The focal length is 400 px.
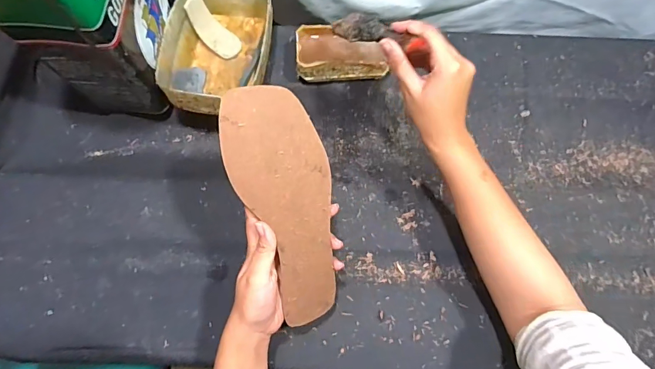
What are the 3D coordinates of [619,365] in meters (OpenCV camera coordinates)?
(0.213, 0.132, 0.292)

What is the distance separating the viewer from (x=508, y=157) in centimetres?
55.5

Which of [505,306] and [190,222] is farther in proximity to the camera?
[190,222]

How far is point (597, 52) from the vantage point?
579 millimetres

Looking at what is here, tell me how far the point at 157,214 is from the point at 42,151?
19.5cm

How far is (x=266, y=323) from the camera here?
1.249 feet

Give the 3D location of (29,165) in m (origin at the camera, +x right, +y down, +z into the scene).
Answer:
(-0.393, -0.024, 0.528)

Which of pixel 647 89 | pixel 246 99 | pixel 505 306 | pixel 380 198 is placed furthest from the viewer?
pixel 647 89

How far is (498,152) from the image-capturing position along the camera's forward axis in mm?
556

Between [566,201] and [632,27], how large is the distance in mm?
542

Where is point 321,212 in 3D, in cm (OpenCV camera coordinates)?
(-0.5, 2.7, 37.8)

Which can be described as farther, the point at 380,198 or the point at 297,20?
the point at 297,20

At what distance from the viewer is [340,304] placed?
1.556 feet

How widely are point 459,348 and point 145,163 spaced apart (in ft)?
1.512

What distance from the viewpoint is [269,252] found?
1.165 feet

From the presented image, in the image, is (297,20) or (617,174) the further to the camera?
(297,20)

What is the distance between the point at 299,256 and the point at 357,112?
260mm

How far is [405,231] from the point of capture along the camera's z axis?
49.9 centimetres

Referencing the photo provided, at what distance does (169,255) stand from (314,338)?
20.3 centimetres

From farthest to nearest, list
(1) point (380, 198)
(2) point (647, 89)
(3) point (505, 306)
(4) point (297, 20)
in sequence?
(4) point (297, 20), (2) point (647, 89), (1) point (380, 198), (3) point (505, 306)

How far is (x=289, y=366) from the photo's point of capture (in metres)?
0.455

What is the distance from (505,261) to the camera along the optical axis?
39.1 centimetres

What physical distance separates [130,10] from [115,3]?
0.031 m
